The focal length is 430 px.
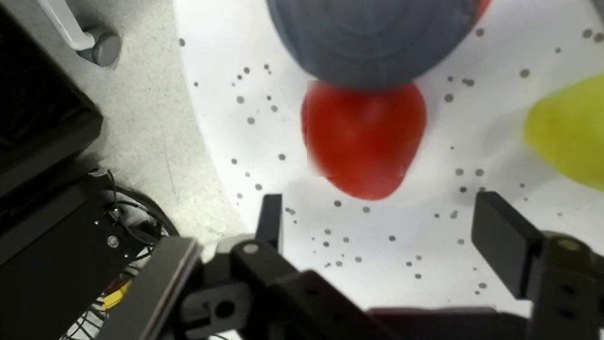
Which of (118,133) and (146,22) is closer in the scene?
(146,22)

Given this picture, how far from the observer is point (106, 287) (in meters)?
0.81

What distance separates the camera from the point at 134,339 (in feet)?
0.28

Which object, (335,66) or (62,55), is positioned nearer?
(335,66)

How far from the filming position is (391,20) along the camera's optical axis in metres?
0.09

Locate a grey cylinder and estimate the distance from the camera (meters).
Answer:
(368, 11), 0.086 meters

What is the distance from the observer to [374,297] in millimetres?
205

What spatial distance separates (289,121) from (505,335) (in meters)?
0.11

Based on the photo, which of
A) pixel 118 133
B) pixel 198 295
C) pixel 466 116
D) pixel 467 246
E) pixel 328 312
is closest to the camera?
pixel 328 312

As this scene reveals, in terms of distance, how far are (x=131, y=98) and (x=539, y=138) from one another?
2.604 ft

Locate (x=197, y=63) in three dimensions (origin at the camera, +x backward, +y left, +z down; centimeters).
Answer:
(-16.9, 4.1, -4.2)

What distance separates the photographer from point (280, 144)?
0.18m

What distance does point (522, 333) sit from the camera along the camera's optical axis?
87 millimetres

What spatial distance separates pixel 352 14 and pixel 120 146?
86.6 cm

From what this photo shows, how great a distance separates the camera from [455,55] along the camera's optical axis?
0.477ft

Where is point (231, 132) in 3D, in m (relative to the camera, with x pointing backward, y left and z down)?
(-0.180, 0.030, -0.016)

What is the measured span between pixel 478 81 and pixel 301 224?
0.10m

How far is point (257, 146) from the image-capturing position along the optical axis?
0.18 meters
